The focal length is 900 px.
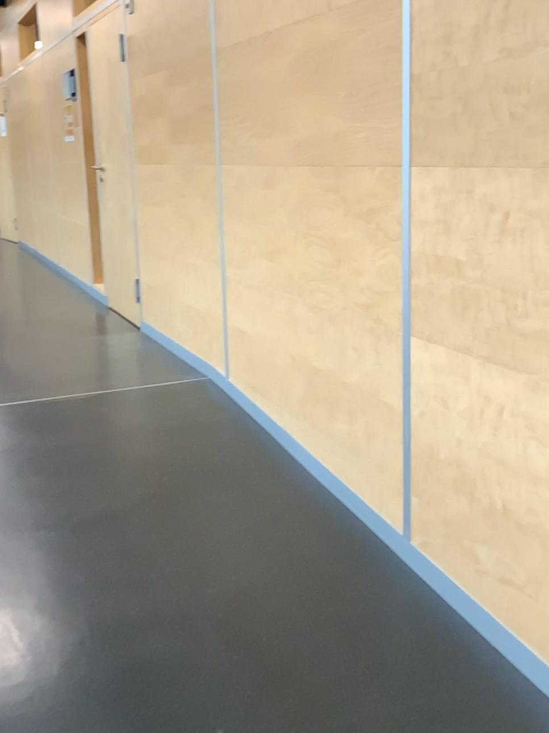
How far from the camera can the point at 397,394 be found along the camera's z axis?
108 inches

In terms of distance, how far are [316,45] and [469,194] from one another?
0.97m

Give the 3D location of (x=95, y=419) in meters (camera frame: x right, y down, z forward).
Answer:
(-0.80, 0.24, 4.00)

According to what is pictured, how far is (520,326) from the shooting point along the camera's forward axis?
2199 mm

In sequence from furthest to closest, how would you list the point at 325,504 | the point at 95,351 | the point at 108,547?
the point at 95,351
the point at 325,504
the point at 108,547

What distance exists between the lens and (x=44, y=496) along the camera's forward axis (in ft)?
10.7

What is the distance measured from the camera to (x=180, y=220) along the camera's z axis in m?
4.53

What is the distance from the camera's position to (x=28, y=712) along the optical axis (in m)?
2.17

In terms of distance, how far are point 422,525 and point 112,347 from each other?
2.54m

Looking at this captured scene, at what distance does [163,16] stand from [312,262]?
2.01 m

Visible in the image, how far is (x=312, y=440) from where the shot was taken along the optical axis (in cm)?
339

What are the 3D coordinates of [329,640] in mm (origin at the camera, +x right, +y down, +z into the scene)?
(145, 729, 2471)

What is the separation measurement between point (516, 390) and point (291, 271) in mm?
1330

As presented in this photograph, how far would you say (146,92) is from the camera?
15.7 ft

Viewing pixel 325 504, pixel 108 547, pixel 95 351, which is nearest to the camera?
pixel 108 547

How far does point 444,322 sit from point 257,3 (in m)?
1.65

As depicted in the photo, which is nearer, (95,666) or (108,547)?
(95,666)

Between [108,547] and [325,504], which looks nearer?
[108,547]

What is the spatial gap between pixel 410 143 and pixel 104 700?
168 cm

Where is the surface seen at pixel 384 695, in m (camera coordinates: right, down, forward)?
(0.27, 0.80, 2.27)

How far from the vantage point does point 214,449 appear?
12.1 ft

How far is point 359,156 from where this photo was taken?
2.84 m
